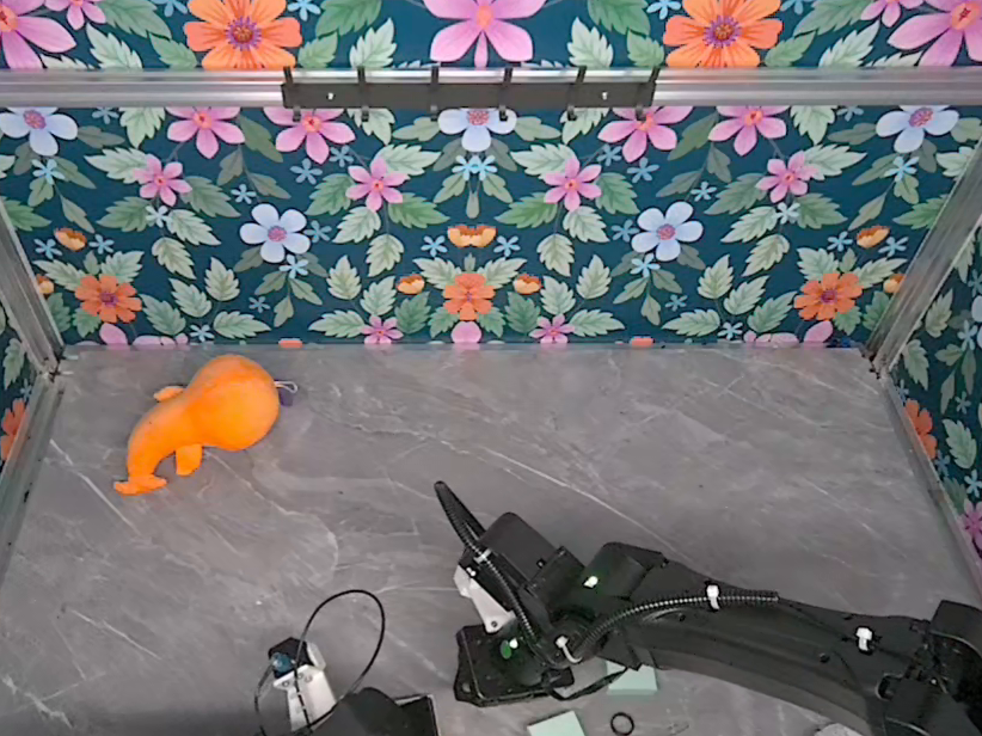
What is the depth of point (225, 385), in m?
1.07
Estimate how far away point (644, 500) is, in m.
1.08
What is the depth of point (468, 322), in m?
1.24
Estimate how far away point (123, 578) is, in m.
1.01
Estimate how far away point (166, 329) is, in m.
1.24
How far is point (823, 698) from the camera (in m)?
0.51
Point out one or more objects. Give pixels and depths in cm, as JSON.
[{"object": "orange plush toy", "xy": [232, 403], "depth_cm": 108.3}]
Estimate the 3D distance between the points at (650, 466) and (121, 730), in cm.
68.3
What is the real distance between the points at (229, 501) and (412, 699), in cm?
34.8
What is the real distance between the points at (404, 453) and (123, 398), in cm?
39.5
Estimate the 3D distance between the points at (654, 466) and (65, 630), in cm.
72.2
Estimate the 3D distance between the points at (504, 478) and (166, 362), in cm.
50.5
